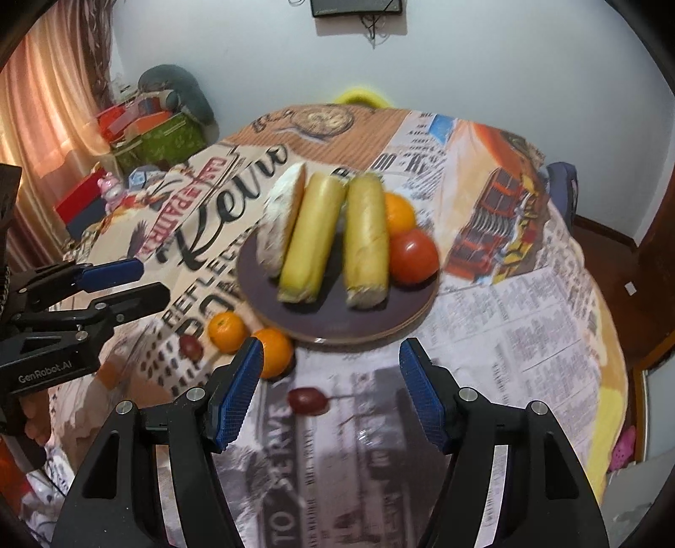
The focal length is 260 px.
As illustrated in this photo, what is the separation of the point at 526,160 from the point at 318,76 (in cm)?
108.4

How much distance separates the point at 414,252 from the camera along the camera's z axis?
0.202 m

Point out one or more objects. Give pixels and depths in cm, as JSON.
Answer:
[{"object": "tomato", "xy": [414, 256], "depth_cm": 20.2}]

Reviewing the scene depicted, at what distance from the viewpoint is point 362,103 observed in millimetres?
1030

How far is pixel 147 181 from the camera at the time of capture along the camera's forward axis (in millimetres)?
559

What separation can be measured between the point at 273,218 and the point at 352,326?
0.336 ft

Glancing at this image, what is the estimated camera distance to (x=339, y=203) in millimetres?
208

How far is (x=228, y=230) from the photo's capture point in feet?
1.000

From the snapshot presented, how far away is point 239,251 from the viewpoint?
0.249m

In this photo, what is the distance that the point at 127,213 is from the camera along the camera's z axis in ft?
1.045

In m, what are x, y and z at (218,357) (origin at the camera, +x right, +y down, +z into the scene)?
(-0.094, 0.066, 0.199)

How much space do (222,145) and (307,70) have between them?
919 mm

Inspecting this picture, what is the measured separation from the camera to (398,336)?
0.202 meters

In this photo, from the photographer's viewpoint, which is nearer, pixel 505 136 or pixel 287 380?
pixel 287 380

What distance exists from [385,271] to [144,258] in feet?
0.962

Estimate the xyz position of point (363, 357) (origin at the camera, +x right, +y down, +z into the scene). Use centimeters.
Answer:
(2.5, 6.0, 19.2)

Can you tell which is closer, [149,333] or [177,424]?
[177,424]

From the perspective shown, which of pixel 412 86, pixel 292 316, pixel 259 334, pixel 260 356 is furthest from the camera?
pixel 412 86
